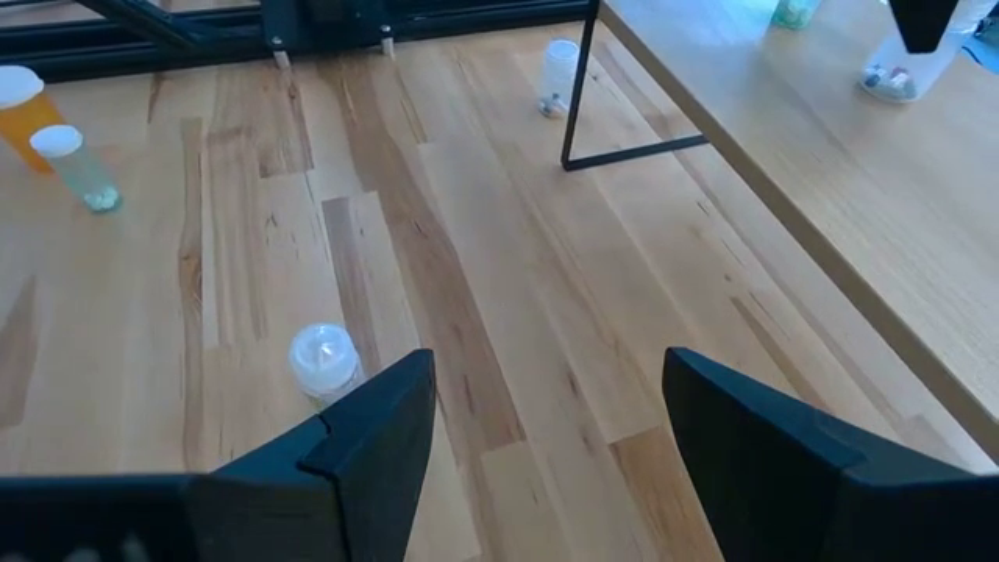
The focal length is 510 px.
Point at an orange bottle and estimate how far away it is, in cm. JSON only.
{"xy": [28, 111], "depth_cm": 36.7}
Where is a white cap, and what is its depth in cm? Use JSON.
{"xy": [56, 141], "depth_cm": 34.1}
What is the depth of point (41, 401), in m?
0.293
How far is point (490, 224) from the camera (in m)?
0.402
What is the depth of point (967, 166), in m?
0.243
